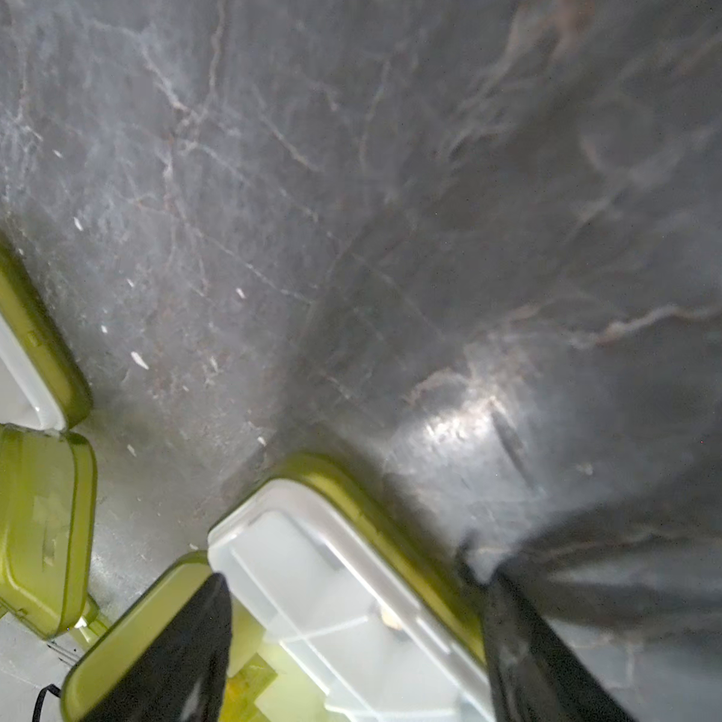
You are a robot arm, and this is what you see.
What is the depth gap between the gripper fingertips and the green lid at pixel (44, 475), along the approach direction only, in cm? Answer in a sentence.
The fingertips would draw level with the green lid at pixel (44, 475) after a forward move of 6cm.
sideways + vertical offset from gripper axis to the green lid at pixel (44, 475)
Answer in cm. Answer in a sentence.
The alignment correction needed for the green lid at pixel (44, 475) in the gripper's own frame is 13cm to the left and 2cm down.
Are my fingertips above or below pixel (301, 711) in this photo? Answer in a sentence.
The fingertips appear above pixel (301, 711) in the photo.
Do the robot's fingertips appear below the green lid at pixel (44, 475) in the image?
Yes.
